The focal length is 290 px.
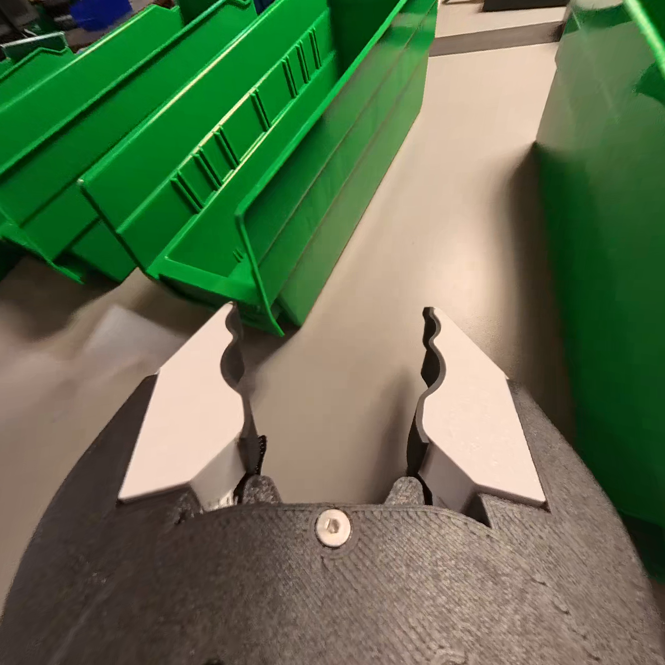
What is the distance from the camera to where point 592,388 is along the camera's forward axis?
0.412 ft

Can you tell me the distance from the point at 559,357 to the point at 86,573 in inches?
7.78

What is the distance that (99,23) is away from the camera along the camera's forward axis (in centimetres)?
168.3

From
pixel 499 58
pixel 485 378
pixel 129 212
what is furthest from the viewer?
pixel 499 58

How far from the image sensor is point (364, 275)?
0.208 meters

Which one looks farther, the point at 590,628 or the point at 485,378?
the point at 485,378

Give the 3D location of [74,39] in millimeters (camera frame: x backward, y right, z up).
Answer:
(-1712, -1534, 1751)

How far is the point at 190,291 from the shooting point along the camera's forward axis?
0.170 meters

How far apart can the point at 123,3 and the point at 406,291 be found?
9.278 ft

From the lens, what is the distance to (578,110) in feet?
0.505

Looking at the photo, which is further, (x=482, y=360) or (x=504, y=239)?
(x=504, y=239)

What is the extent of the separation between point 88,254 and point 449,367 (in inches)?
10.69

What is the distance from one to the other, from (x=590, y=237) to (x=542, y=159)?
0.118 meters

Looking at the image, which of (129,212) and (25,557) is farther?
(129,212)

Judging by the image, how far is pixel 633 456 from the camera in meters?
0.096

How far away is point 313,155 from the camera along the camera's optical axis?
0.443 feet

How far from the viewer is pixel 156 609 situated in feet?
0.138

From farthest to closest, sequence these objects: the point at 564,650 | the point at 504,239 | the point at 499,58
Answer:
the point at 499,58 > the point at 504,239 > the point at 564,650

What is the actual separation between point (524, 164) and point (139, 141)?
26.3 centimetres

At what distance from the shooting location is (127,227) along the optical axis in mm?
148

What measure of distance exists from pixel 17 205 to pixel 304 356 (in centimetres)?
20.3

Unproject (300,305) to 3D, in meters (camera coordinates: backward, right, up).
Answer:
(-0.183, -0.020, 0.018)

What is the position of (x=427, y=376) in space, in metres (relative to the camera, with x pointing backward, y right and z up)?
(-0.108, 0.036, -0.016)
